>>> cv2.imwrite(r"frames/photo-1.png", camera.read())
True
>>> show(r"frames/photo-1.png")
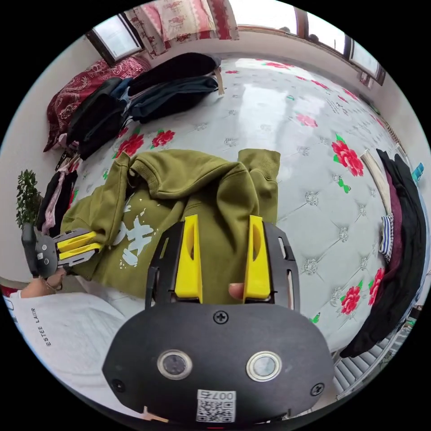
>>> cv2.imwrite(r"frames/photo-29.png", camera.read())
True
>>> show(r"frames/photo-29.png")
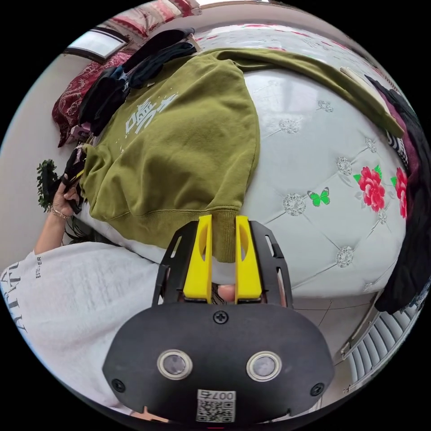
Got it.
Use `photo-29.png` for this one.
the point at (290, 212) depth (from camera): 16.5 centimeters.
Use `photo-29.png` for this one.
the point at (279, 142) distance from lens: 17.0 centimeters.
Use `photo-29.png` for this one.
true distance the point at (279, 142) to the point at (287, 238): 15.8 centimeters.
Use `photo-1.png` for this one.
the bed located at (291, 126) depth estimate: 28.7 centimeters.
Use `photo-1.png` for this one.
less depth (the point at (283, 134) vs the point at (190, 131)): The point at (283, 134).
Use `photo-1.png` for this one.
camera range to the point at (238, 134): 30.4 centimeters.
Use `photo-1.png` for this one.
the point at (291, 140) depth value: 27.5 centimeters.
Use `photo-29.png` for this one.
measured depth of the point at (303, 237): 15.7 centimeters.
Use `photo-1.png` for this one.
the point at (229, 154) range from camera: 29.2 centimeters.
